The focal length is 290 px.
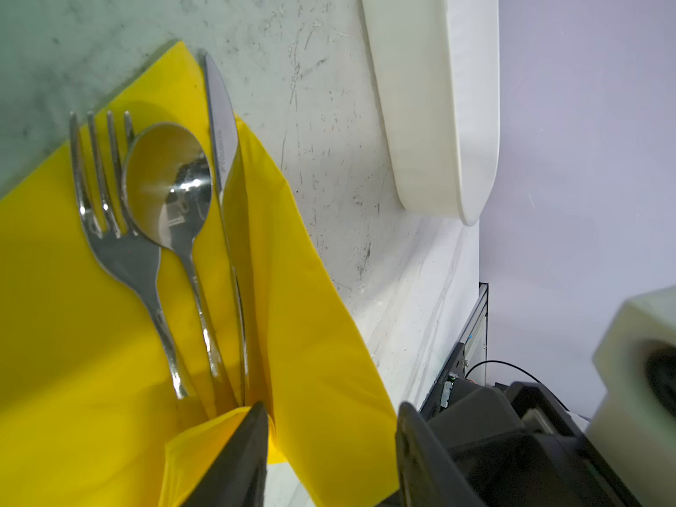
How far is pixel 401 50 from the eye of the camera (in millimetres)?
213

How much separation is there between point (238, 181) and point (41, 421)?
0.112 metres

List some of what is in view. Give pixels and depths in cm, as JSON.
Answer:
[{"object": "fork", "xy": [120, 248], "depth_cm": 11.0}]

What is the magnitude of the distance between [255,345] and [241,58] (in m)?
0.139

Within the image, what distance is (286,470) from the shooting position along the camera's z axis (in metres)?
0.196

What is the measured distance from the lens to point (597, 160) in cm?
50.6

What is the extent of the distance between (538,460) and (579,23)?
2.037 ft

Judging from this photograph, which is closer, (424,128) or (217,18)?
(217,18)

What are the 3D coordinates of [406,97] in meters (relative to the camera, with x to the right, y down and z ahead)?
(0.053, -0.113, 0.228)

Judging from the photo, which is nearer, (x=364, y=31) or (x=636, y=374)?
(x=636, y=374)

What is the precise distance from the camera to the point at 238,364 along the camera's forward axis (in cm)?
15.4

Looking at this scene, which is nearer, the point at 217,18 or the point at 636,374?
the point at 636,374

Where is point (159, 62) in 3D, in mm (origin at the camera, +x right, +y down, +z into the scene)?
(-71, -71, 116)

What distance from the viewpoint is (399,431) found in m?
0.092

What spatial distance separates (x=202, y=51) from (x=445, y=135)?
168 mm

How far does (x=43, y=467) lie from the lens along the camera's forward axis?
99mm

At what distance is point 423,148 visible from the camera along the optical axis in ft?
0.790

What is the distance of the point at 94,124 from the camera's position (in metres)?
0.102
